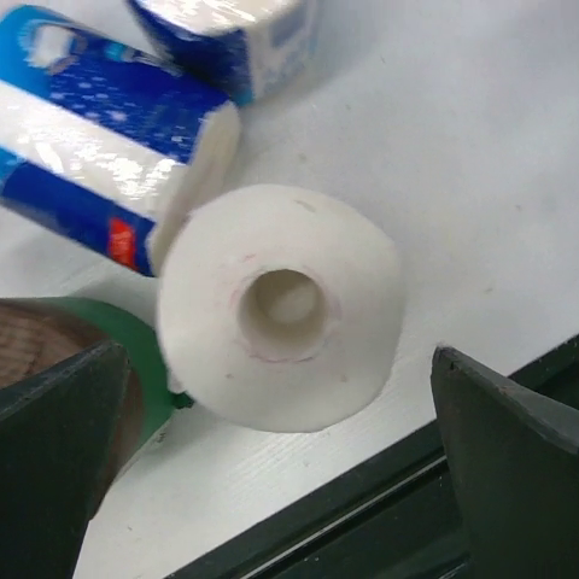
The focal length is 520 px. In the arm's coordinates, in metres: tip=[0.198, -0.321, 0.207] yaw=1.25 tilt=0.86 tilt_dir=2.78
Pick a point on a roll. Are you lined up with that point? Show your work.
Roll: at (280, 292)
Where the gripper would land, going straight down: (275, 329)
Gap right in the picture ≈ 0.002 m
Gap up in the picture ≈ 0.016 m
Picture right, in the arm's axes = (cos(yaw), sin(yaw)) = (cos(1.25), sin(1.25)) = (0.315, 0.949)
Picture up, in the arm's axes = (-sin(yaw), cos(yaw)) = (-0.949, 0.315)
Move = gap right · picture right + gap up · picture up = 0.002 · (0.315, 0.949) + 0.016 · (-0.949, 0.315) = (-0.015, 0.007) m
Target = tip + move = (0.198, -0.321) + (-0.015, 0.007) = (0.183, -0.314) m
Distance to move = √((-0.015)² + 0.007²) = 0.017 m
Lined up (within 0.02 m)? 0.017 < 0.02, so yes
